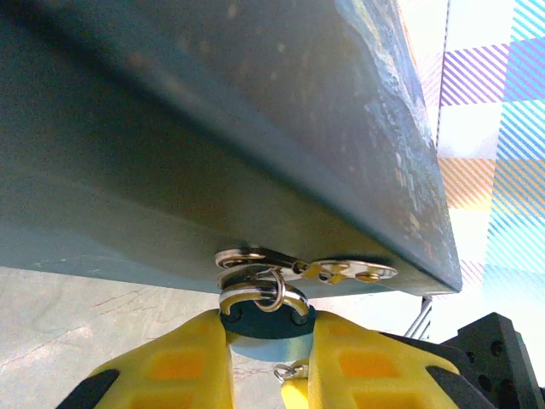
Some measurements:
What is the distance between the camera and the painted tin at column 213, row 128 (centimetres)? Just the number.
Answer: 3.3
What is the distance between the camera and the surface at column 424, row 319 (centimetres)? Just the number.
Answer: 58.9
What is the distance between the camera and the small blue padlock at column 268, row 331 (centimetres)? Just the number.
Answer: 8.3
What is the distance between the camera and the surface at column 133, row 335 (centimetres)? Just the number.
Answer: 14.3
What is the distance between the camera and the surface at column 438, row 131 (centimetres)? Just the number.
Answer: 57.8
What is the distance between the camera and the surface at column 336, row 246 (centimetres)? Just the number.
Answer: 6.2
